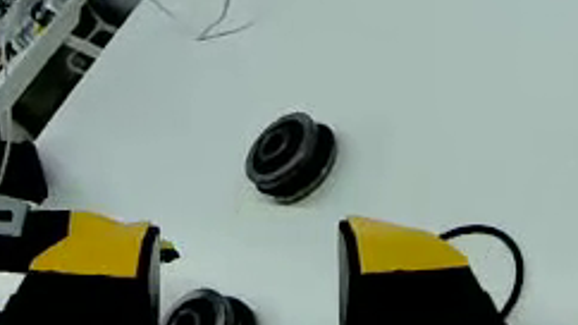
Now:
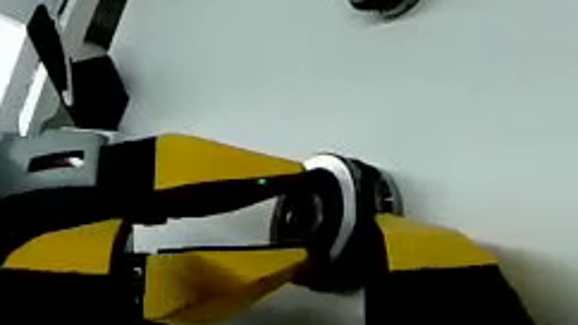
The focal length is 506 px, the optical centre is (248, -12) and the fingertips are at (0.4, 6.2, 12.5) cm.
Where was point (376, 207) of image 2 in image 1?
out of view
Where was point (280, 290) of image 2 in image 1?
out of view
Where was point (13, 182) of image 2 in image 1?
out of view
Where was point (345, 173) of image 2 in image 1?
[220, 305]
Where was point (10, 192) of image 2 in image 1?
out of view
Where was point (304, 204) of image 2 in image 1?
[186, 318]
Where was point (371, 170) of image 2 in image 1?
[241, 307]
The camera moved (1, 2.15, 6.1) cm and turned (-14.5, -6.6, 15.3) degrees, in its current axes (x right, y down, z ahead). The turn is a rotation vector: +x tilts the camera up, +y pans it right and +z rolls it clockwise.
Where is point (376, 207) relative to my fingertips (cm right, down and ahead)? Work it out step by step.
Same point in image 1: out of view, so can't triangulate
Depth by eye ≈ 12.5 cm
Right of the camera ≈ 3.5 cm
Down from the camera ≈ 5.9 cm
Offset = (right, down, depth) − fingertips = (3.5, 5.9, 12.5) − (0.4, 6.2, 12.5) = (3.1, -0.3, 0.0) cm
Between the fingers? maybe
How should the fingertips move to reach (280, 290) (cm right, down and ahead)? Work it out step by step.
Same point in image 1: out of view, so can't triangulate
Depth by eye ≈ 15.5 cm
Right of the camera ≈ 1.1 cm
Down from the camera ≈ 10.6 cm
Offset = (right, down, depth) − fingertips = (1.1, 10.6, 15.5) − (0.4, 6.2, 12.5) = (0.7, 4.4, 3.0) cm
Between the fingers? no
